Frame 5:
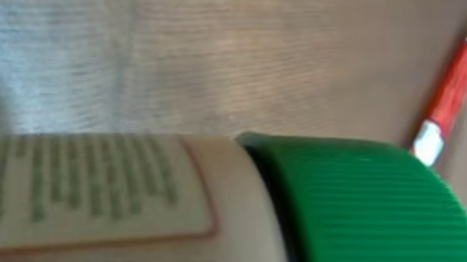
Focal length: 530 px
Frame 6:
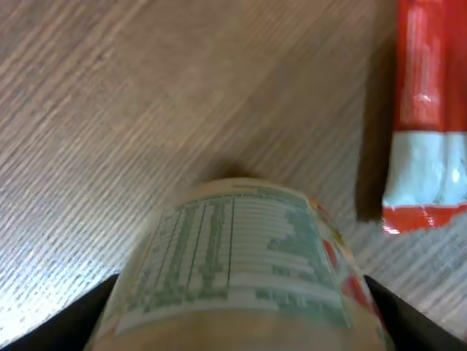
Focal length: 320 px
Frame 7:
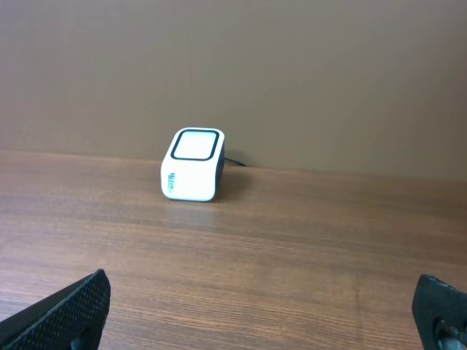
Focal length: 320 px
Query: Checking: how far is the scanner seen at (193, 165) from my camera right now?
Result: about 50.9 cm
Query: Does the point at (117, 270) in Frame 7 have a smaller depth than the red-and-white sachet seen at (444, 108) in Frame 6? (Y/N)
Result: N
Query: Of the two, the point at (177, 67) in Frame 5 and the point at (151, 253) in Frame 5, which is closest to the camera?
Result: the point at (151, 253) in Frame 5
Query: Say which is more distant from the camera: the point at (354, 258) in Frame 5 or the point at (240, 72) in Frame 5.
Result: the point at (240, 72) in Frame 5
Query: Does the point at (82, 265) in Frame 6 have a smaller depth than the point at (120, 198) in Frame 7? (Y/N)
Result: Y
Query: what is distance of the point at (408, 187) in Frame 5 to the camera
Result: about 7.9 cm
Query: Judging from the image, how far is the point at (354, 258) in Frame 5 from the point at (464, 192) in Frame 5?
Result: about 54.2 cm
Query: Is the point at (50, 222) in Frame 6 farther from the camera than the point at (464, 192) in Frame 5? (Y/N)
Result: N
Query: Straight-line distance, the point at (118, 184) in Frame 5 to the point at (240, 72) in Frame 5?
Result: about 13.0 cm
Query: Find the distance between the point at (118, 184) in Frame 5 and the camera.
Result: about 7.0 cm
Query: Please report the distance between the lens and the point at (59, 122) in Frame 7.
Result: about 70.4 cm
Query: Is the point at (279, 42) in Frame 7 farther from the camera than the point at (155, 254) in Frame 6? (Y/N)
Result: Y
